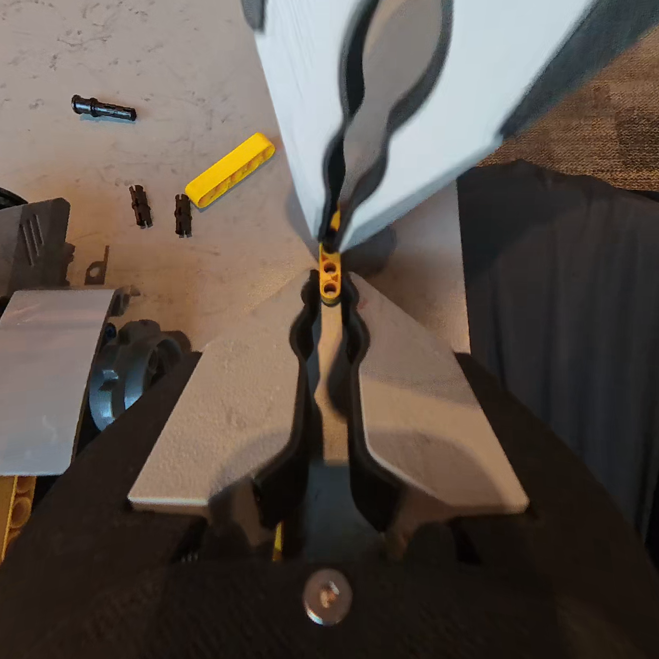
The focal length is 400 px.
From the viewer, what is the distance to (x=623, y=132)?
0.933 metres

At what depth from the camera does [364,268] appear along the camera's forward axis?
155 mm

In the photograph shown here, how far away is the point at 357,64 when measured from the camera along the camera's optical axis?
96 millimetres

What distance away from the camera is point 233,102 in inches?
6.71

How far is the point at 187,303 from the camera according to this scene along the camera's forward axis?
0.501ft

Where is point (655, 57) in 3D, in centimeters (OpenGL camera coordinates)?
(80.9, 67.9, -97.1)

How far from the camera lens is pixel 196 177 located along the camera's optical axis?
0.508 feet

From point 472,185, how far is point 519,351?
0.388ft

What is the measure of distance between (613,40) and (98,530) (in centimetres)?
12.1

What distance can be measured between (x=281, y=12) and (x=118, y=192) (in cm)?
11.0

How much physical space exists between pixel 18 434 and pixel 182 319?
0.241 ft

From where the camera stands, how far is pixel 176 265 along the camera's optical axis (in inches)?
6.13

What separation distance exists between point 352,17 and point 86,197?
5.17 inches

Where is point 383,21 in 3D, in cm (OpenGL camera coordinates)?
(2.4, 14.1, -17.8)

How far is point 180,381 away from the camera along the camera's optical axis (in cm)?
8.8

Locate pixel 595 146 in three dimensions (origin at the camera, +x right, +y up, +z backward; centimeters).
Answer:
(62.3, 43.3, -92.5)

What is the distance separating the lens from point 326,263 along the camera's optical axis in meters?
0.143
